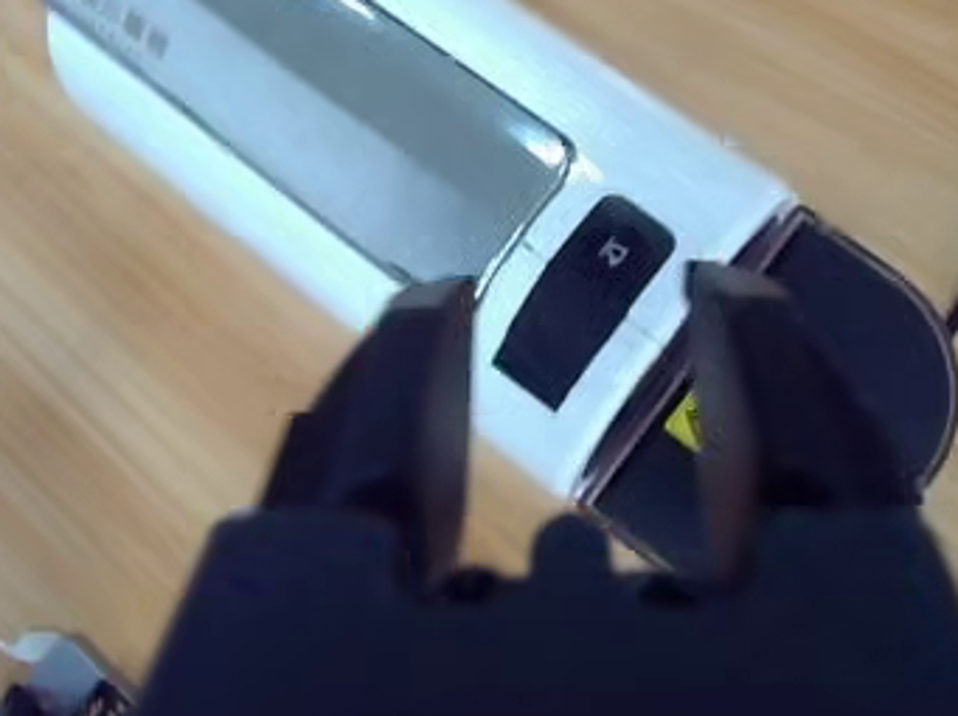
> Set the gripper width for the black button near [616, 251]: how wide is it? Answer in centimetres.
2.0 centimetres
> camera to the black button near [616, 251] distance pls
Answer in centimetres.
18.3 centimetres
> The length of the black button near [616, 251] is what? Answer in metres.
0.047 metres
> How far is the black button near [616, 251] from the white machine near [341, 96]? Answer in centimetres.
7.6 centimetres
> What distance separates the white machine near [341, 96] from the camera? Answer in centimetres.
19.8 centimetres
